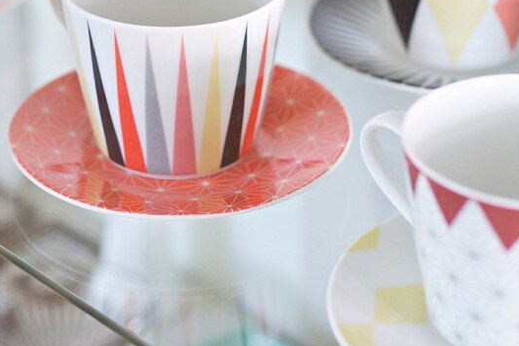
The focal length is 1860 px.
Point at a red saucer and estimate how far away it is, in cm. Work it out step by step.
Pixel: (239, 187)
Endpoints: (15, 157), (346, 147)
Size in pixels = √((346 − 15)² + (157 − 147)²) = 331 px
True size ≈ 14.7 cm
Depth = focal length × true size / size in pixels = 1860 × 14.7 / 331 = 82.6 cm
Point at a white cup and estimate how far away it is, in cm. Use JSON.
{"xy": [174, 48], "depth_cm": 78.7}
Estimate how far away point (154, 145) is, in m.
0.81
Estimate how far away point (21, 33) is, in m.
0.98
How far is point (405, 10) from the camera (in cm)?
88.0
